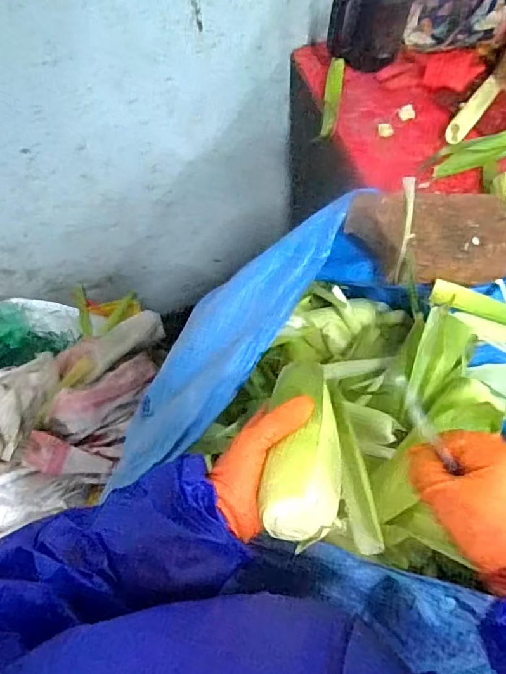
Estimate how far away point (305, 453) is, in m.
0.423
